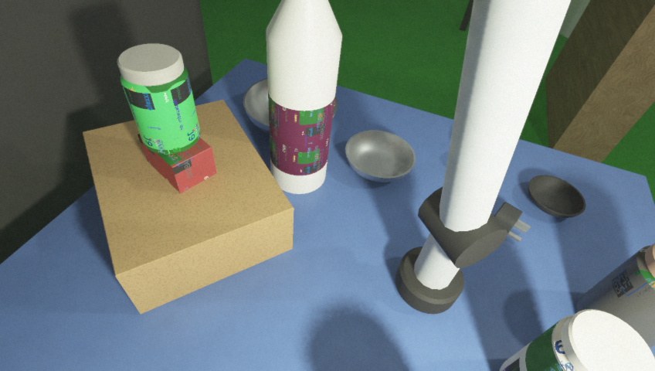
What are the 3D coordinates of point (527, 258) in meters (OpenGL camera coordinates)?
(0.284, -0.104, -0.522)

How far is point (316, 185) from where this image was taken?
56.9cm

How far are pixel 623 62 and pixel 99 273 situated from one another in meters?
1.713

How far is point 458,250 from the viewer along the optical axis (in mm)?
350

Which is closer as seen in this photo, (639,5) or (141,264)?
(141,264)

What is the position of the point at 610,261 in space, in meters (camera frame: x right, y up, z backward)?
(0.409, -0.110, -0.532)

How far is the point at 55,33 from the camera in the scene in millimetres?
525

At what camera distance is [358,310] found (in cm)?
44.8

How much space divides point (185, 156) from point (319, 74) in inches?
7.00

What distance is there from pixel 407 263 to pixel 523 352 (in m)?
0.149

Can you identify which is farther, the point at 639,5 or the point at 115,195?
the point at 639,5

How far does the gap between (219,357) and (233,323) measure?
0.126 ft

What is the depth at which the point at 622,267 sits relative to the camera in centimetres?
41.2

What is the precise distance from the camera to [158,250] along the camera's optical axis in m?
0.380

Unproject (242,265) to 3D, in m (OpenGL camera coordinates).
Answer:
(-0.106, -0.100, -0.463)

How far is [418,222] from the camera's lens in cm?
55.0

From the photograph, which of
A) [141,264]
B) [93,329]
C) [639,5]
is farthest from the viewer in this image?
[639,5]

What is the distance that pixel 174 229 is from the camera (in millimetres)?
400

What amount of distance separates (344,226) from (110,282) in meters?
0.306

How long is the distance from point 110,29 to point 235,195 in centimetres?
40.2

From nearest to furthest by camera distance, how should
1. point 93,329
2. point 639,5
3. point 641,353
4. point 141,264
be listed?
point 641,353 → point 141,264 → point 93,329 → point 639,5

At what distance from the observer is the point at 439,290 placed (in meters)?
0.437
